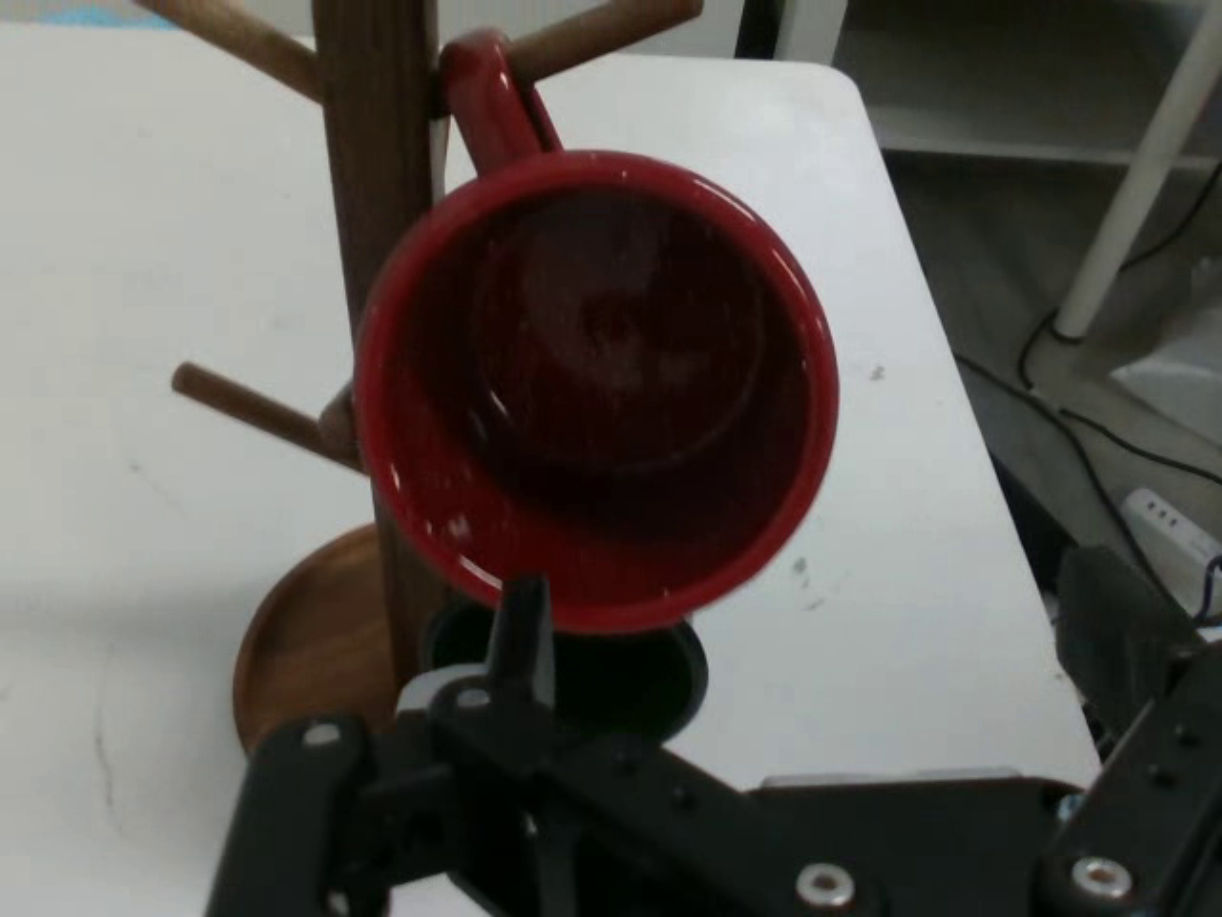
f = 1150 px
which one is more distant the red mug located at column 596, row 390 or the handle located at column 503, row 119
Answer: Looks like the red mug.
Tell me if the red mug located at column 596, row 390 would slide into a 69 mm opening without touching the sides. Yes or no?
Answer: No.
